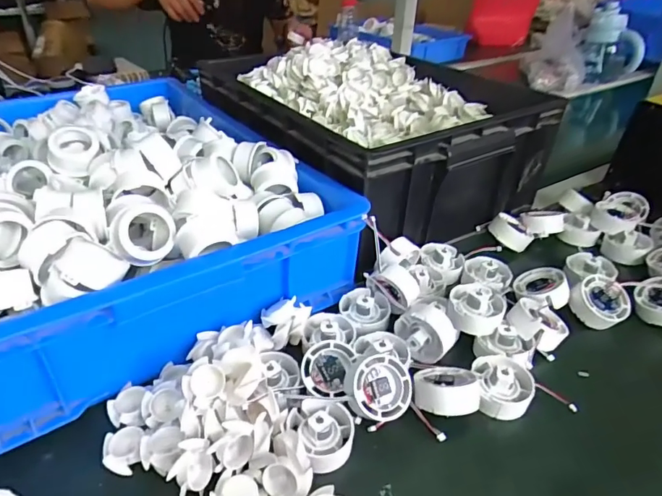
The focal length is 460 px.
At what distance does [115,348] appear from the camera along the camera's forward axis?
0.387 metres

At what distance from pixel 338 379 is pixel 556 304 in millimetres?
264

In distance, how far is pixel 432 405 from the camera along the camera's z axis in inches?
15.40

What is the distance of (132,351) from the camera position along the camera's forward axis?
1.319 ft

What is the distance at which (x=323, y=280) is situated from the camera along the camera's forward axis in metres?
0.504

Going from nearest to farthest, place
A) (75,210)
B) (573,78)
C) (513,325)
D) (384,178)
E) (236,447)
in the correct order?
(236,447), (75,210), (513,325), (384,178), (573,78)

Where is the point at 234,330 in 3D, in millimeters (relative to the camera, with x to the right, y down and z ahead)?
(-91, 78, 432)

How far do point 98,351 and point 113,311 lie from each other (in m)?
0.046

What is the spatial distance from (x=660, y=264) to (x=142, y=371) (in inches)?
23.27

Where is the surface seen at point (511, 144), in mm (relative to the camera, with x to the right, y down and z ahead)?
(220, -126, 576)

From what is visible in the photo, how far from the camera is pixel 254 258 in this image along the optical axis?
1.374 feet

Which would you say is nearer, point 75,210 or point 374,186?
point 75,210

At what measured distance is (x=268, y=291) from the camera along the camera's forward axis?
46.5cm

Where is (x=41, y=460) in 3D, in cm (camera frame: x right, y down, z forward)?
(-23.2, 17.0, 36.1)

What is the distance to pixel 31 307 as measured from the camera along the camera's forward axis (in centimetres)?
34.6

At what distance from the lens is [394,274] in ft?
1.662

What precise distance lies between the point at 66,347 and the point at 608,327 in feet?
1.704

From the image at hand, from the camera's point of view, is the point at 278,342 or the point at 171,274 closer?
the point at 171,274

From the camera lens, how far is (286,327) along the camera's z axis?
453mm

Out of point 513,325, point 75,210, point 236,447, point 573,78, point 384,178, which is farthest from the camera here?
point 573,78

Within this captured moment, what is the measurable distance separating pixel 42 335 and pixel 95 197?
13.8 cm

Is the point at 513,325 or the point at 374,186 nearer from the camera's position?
the point at 513,325

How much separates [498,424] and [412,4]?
1.124 meters
